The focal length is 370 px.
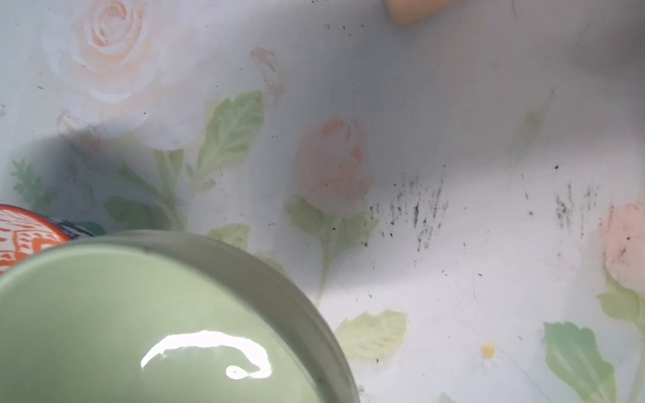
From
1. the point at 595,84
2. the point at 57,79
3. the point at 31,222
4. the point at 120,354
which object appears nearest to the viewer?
the point at 120,354

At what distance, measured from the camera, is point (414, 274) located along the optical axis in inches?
8.01

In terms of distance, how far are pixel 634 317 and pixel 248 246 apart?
0.211 metres

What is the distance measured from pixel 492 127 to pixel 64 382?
0.204 m

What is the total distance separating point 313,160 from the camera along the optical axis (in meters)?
0.215

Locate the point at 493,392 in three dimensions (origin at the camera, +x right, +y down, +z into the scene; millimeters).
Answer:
(96, 100, 195)

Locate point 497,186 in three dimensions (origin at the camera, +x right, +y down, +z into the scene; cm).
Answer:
(9.2, -0.6, 19.3)

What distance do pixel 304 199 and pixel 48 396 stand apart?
0.139 meters

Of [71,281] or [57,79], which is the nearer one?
[71,281]

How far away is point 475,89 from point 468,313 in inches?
4.38

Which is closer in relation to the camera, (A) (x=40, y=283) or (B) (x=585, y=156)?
(A) (x=40, y=283)

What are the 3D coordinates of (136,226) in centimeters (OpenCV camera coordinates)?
(-11.6, 1.6, 24.3)

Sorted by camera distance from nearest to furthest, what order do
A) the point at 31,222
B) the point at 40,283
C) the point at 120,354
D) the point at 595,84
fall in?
the point at 40,283
the point at 120,354
the point at 595,84
the point at 31,222

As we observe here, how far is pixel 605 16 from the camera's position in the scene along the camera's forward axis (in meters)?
0.181

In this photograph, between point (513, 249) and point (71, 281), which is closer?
point (71, 281)

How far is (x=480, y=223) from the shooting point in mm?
196

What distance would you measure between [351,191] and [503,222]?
0.270 ft

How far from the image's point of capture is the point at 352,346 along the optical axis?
0.212 metres

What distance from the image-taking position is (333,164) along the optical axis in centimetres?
21.3

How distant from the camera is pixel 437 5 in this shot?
19.4cm

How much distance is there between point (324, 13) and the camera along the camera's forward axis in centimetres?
21.3

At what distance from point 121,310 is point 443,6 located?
19.1 centimetres

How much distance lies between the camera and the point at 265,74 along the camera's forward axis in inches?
8.70
